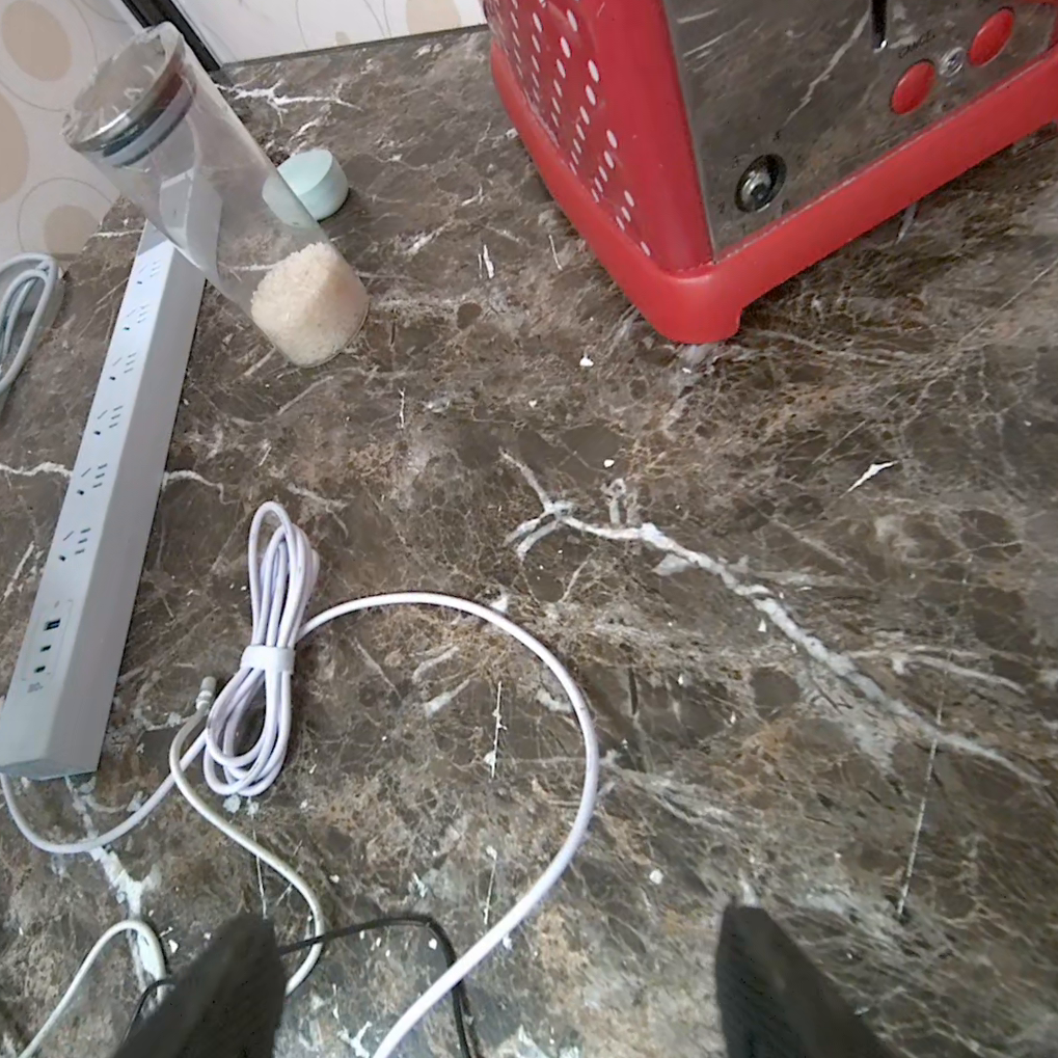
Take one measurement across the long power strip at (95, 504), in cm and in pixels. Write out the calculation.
Actual span ≈ 5.3 cm
Opposite edges: (65, 497), (151, 519)
Span in pixels = √((151 − 65)² + (519 − 497)²) = 89 px
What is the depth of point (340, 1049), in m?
0.254
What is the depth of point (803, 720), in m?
0.233
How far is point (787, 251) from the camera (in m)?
0.269
